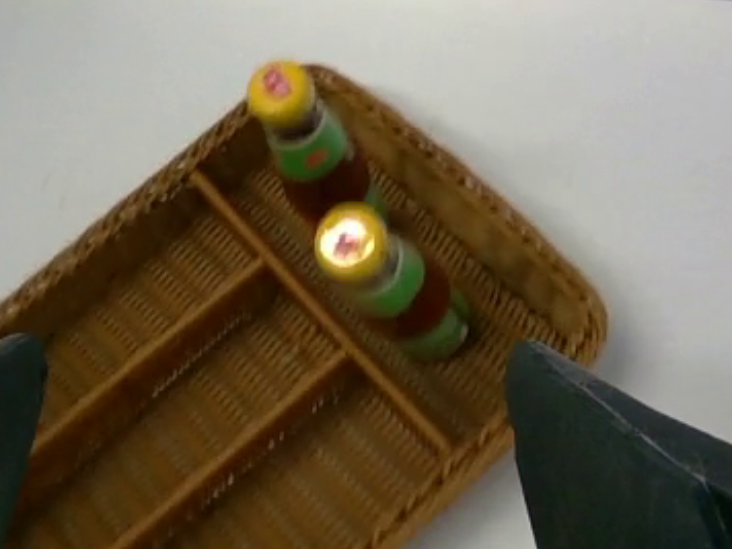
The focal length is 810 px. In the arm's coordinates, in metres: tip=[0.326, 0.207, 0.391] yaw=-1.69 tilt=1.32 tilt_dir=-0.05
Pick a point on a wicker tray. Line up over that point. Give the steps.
Wicker tray: at (239, 453)
Spot straight below the gripper: (452, 545)
Offset right in the image ≈ -0.118 m
Offset up in the image ≈ 0.048 m
Image right, in the arm's axes = (cos(yaw), sin(yaw)) = (cos(-1.69), sin(-1.69)) = (-0.119, -0.993)
Image up, in the arm's axes = (-sin(yaw), cos(yaw)) = (0.993, -0.119)
Move = offset right · image right + offset up · image up = -0.118 · (-0.119, -0.993) + 0.048 · (0.993, -0.119) = (0.062, 0.111) m
Target = tip + move = (0.326, 0.207) + (0.062, 0.111) = (0.388, 0.318) m
Distance to move = √(0.062² + 0.111²) = 0.127 m
Lined up already (within 0.02 m)? 0.127 ≥ 0.02, so no
